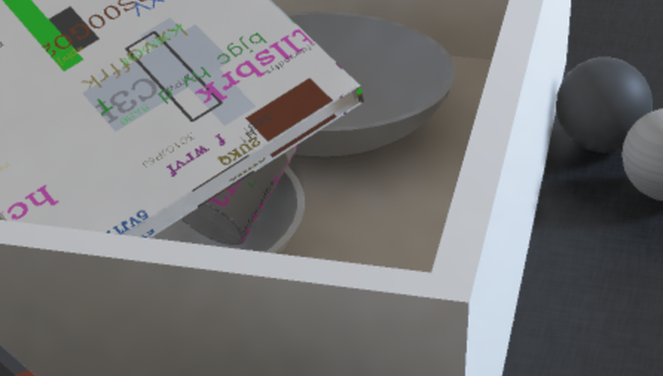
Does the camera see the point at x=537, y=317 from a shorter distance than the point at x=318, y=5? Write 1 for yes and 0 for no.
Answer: 1
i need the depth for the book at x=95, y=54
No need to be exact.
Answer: Approx. 0.64 m
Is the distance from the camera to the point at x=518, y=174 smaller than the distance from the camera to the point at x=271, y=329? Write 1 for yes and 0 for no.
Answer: 0
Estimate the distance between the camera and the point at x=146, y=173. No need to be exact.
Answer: Approx. 0.60 m
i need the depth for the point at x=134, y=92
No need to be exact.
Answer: Approx. 0.63 m
